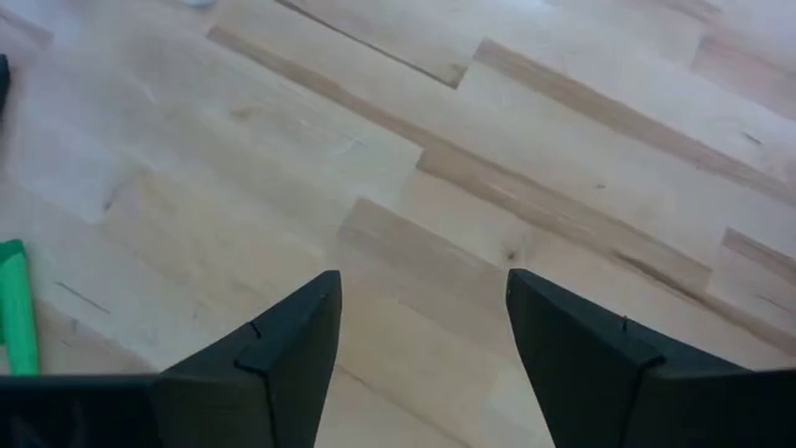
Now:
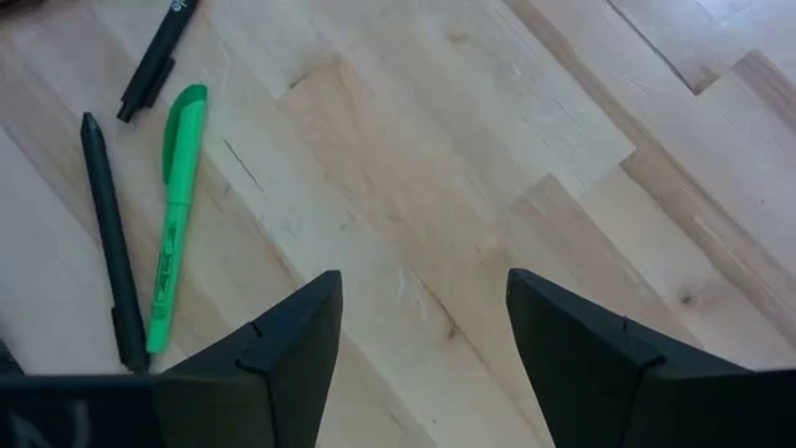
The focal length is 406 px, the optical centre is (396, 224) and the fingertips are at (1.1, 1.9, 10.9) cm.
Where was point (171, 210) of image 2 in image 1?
[16, 367]
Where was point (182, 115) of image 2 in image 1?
[2, 273]
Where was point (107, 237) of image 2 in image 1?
out of view
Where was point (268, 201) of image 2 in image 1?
[116, 320]
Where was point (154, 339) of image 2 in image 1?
out of view
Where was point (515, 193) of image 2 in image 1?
[336, 225]
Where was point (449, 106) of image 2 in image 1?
[255, 174]
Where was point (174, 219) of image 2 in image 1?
[23, 372]
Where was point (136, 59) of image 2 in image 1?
out of view
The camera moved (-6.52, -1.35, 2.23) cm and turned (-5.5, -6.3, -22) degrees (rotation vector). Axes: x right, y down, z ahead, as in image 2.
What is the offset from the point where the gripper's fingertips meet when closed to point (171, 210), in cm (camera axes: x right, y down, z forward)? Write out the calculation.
Same point in image 1: (16, 367)
Lens distortion: small
Corrected for the turn = (16, 367) rotated by (5.5, 6.3, 22) degrees = (80, 187)
Shift in x = 80 - 171 = -91 px
Pixels from centre = 80 - 396 = -316 px
Depth = (focal length * move right - pixels from centre * move ahead) / shift = (406 * (-6.52) - (-316) * 2.23) / (-91) = (-2647.12 - (-704.68)) / (-91) = -1942.44 / (-91) = 21.3 cm
Right of the camera ≈ -12.0 cm
Down from the camera ≈ -0.7 cm
From the fingertips = (right, down, depth) - fingertips = (-12.0, -0.7, 21.3) - (1.1, 1.9, 10.9) = (-13.1, -2.6, 10.4) cm
If I closed now, would that point be between the fingertips? no
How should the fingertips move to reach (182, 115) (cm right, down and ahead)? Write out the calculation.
Same point in image 1: (2, 273)
Lens distortion: small
Corrected for the turn = (2, 273) rotated by (5.5, 6.3, 22) degrees = (93, 102)
Shift in x = 93 - 182 = -89 px
Pixels from centre = 93 - 396 = -303 px
Depth = (focal length * move right - pixels from centre * move ahead) / shift = (406 * (-6.52) - (-303) * 2.23) / (-89) = (-2647.12 - (-675.69)) / (-89) = -1971.43 / (-89) = 22.2 cm
Right of the camera ≈ -11.9 cm
Down from the camera ≈ -6.0 cm
From the fingertips = (right, down, depth) - fingertips = (-11.9, -6.0, 22.2) - (1.1, 1.9, 10.9) = (-13.0, -7.9, 11.3) cm
If I closed now, would that point be between the fingertips? no
